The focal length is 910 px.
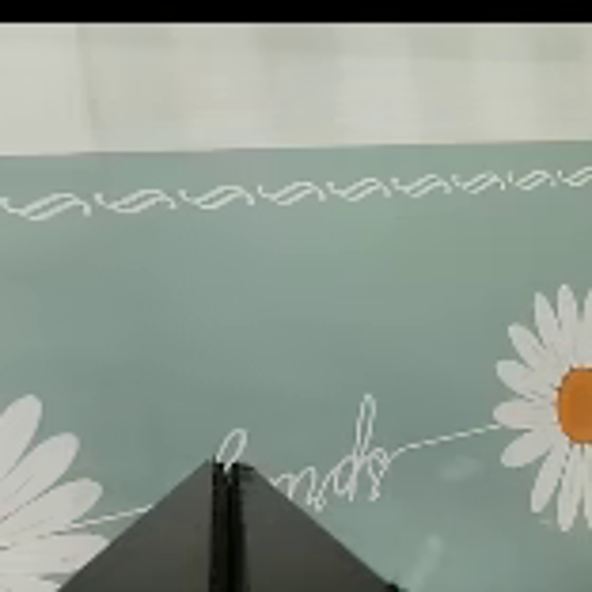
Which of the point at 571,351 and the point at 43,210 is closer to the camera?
the point at 43,210

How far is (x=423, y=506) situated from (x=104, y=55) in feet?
0.745

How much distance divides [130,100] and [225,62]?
0.046 meters

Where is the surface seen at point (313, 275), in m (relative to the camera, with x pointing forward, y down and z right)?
(0.380, -0.009, 0.007)

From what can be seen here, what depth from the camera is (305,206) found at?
0.383m

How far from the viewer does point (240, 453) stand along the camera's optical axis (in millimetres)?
351

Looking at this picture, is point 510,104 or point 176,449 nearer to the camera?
point 176,449

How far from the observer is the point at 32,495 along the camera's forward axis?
1.005ft

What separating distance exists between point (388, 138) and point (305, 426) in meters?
0.135

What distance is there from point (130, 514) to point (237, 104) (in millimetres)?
167

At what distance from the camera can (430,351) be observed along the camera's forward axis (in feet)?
1.339

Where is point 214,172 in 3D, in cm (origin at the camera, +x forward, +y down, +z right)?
(36.2, -4.9, -3.2)

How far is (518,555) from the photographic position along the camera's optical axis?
419mm

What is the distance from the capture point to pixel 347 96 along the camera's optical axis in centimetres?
40.1

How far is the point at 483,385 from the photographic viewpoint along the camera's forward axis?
16.63 inches

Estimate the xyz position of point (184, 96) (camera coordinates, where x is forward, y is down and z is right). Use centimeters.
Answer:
(35.9, -7.8, -4.4)

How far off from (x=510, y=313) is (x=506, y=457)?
6.8cm

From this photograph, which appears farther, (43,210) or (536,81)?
(536,81)

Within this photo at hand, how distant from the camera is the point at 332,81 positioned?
398mm

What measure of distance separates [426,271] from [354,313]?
0.045 metres

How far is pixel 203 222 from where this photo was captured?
1.170ft
